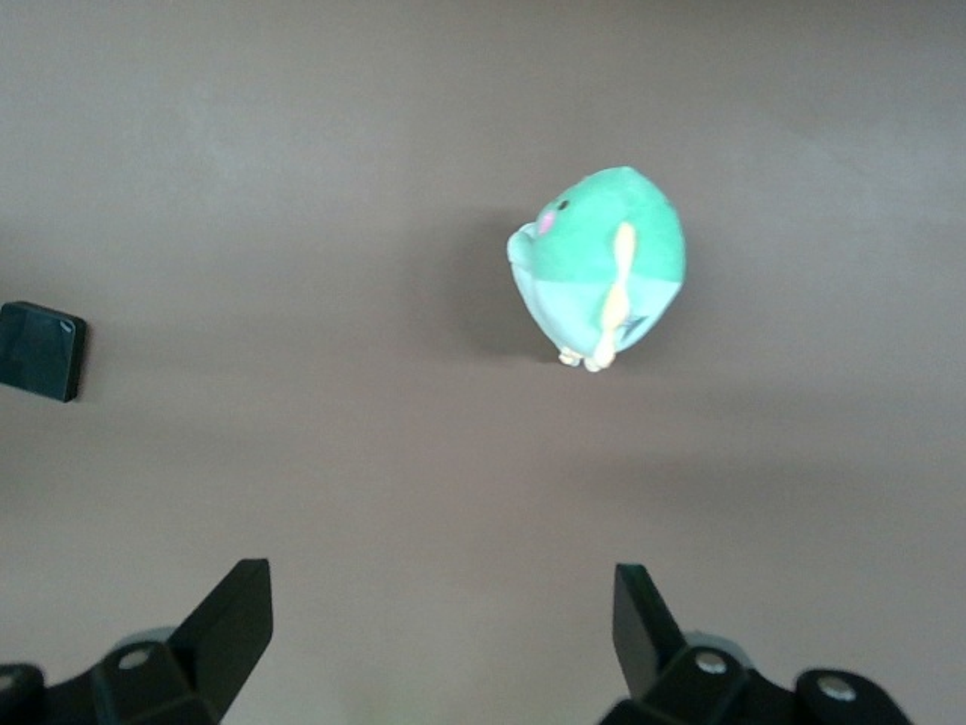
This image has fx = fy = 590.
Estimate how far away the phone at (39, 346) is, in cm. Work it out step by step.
True span ≈ 8.6 cm
Opposite edges: (32, 393), (45, 308)
Span in the image = √((45 - 32)² + (393 - 308)²) = 86 px
Distance = focal length × true span / span in the image = 590 × 8.6 / 86 = 59.0 cm
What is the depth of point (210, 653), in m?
0.12
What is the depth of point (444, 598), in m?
0.61
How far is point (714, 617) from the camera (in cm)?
61.1
